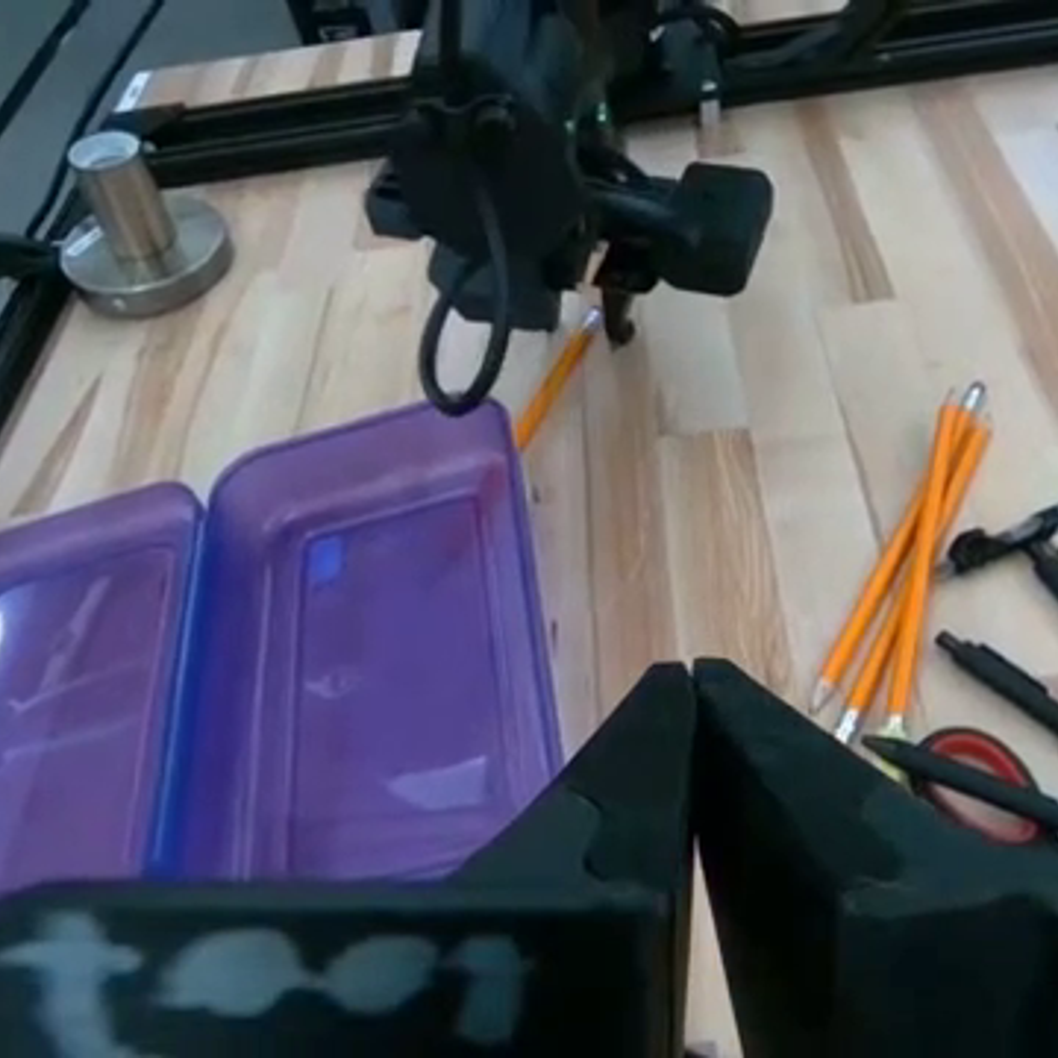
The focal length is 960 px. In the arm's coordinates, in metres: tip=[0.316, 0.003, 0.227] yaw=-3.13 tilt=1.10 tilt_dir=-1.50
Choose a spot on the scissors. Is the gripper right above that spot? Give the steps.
Scissors: pixel (962, 762)
Going straight down, the gripper lands: below the picture
Error right in the picture ≈ 0.084 m
Error up in the picture ≈ 0.103 m
Picture right, in the arm's axes = (cos(yaw), sin(yaw)) = (cos(-3.13), sin(-3.13)) = (-1.000, -0.012)
Picture up, in the arm's axes = (-sin(yaw), cos(yaw)) = (0.012, -1.000)
Move = error right × picture right + error up × picture up = 0.084 × (-1.000, -0.012) + 0.103 × (0.012, -1.000) = (-0.083, -0.104) m
Goal = tip + move = (0.316, 0.003) + (-0.083, -0.104) = (0.233, -0.101) m
Distance to move = √((-0.083)² + (-0.104)²) = 0.133 m
Lined up (within 0.02 m)? 0.133 ≥ 0.02, so no
